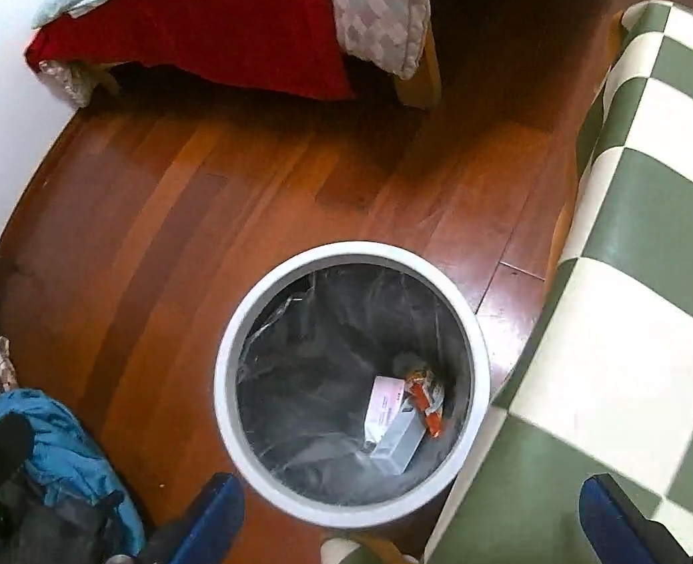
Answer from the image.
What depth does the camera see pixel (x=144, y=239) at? 0.918 m
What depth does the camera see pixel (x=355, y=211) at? 0.741 m
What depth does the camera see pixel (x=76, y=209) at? 1.123 m
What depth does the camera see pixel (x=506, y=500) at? 0.130 m
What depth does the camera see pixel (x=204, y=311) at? 0.766 m
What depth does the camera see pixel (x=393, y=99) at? 0.834 m
